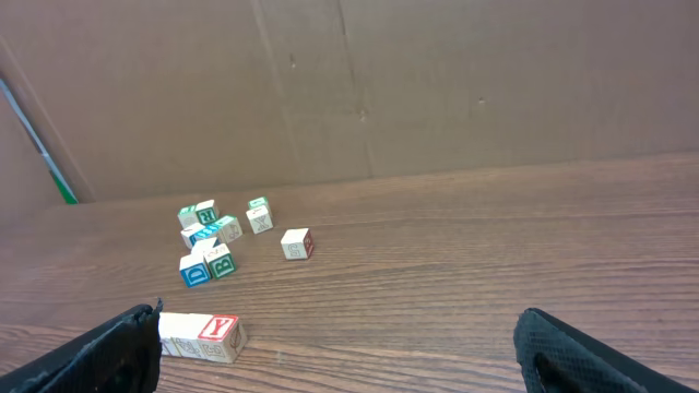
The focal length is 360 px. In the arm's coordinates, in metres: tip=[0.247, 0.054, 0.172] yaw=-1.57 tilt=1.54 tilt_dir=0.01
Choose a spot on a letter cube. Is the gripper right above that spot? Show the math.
Letter cube: pixel (194, 273)
Going straight down, the gripper lands: below the picture
Error right in the picture ~ -0.238 m
Error up in the picture ~ 0.292 m
Picture right, in the arm's axes = (cos(yaw), sin(yaw)) = (cos(-1.57), sin(-1.57)) = (0.001, -1.000)
Picture up, in the arm's axes = (-sin(yaw), cos(yaw)) = (1.000, 0.001)
Move = error right * picture right + error up * picture up = -0.238 * (0.001, -1.000) + 0.292 * (1.000, 0.001) = (0.292, 0.238) m
Goal = tip + move = (0.247, 0.054) + (0.292, 0.238) = (0.539, 0.292) m
Length of the move = sqrt(0.292**2 + 0.238**2) = 0.377 m
Lined up (within 0.02 m)? 0.377 >= 0.02, so no
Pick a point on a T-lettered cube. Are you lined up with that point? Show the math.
T-lettered cube: pixel (297, 240)
Going straight down, the gripper lands: below the picture
Error right in the picture ~ -0.100 m
Error up in the picture ~ 0.311 m
Picture right, in the arm's axes = (cos(yaw), sin(yaw)) = (cos(-1.57), sin(-1.57)) = (0.001, -1.000)
Picture up, in the arm's axes = (-sin(yaw), cos(yaw)) = (1.000, 0.001)
Move = error right * picture right + error up * picture up = -0.100 * (0.001, -1.000) + 0.311 * (1.000, 0.001) = (0.311, 0.100) m
Goal = tip + move = (0.247, 0.054) + (0.311, 0.100) = (0.558, 0.154) m
Length of the move = sqrt(0.311**2 + 0.100**2) = 0.327 m
Lined up (within 0.02 m)? 0.327 >= 0.02, so no
